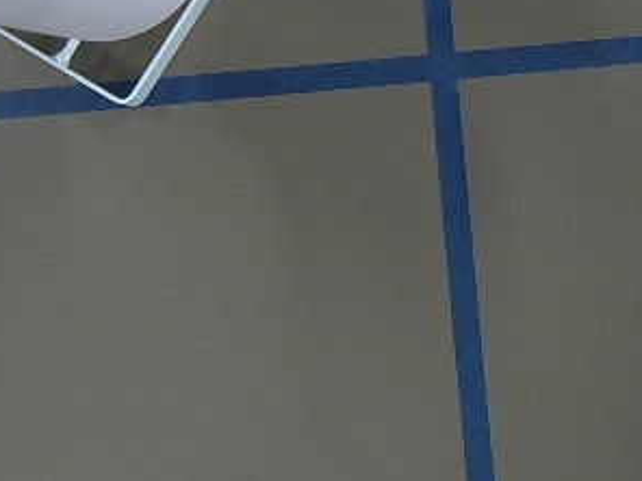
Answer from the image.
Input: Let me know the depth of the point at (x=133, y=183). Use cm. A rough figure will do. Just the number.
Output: 37
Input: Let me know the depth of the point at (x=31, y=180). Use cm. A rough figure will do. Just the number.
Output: 37
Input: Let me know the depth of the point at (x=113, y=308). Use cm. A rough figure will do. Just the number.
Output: 37
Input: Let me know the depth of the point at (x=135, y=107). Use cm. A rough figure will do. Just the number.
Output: 37
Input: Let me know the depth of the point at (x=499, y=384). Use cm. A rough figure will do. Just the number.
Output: 36
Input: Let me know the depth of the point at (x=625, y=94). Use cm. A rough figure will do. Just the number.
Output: 35
